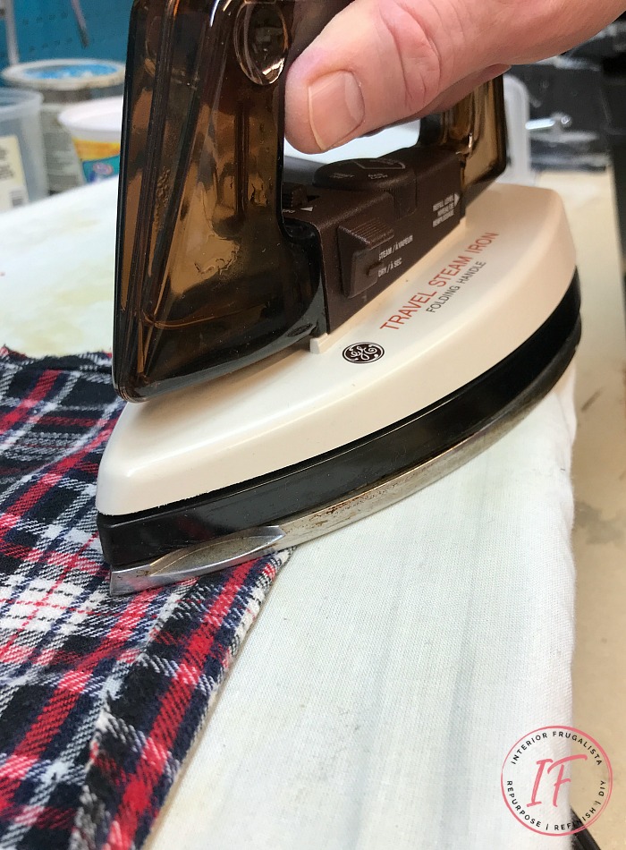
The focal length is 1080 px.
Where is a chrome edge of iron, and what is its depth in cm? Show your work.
Position in the image: (353, 501)
Endpoints: (114, 594), (579, 340)
Size in the image = √((579 - 114)² + (594 - 340)²) = 530 px
Physical size ≈ 14.8 cm
Distance = focal length · physical size / size in the image = 1080 · 14.8 / 530 = 30.2 cm
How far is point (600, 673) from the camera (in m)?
0.301
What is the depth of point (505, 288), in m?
0.328
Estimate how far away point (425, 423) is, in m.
0.313
